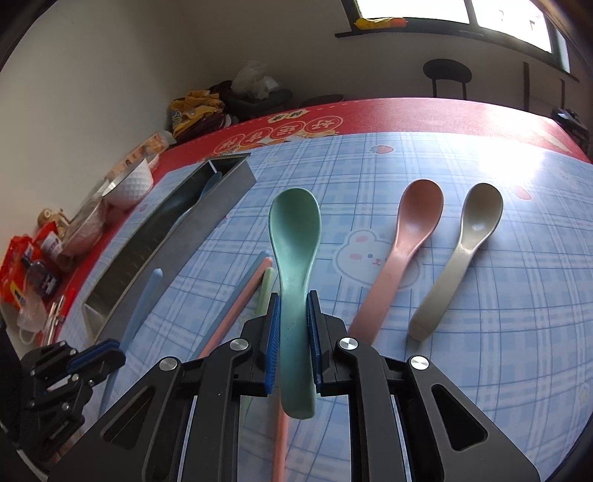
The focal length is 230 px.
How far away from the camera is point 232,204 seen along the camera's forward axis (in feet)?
0.88

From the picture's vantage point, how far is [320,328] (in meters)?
0.09

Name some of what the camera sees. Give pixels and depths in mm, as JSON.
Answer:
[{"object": "beige spoon", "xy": [460, 248], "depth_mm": 122}, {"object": "pink spoon", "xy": [404, 245], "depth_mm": 144}, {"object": "green spoon", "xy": [295, 237], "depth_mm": 147}, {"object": "tray", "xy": [178, 237], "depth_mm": 214}]

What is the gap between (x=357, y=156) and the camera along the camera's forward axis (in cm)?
26.3

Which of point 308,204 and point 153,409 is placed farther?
point 308,204

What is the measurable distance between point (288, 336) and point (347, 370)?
0.04m

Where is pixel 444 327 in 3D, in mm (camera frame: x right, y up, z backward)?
(94, -50, -112)

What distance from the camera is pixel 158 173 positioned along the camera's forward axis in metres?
0.53

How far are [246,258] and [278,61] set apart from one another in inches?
48.07

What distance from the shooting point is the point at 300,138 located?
1.154ft

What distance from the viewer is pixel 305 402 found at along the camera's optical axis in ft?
0.29

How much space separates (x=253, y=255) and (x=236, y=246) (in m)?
0.03

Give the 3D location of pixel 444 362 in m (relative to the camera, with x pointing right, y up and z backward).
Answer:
(0.088, -0.067, -0.100)

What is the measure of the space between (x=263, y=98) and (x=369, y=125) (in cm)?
81.9

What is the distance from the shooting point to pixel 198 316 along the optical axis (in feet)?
0.59

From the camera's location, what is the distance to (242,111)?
885 mm

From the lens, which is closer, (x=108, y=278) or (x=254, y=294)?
(x=254, y=294)
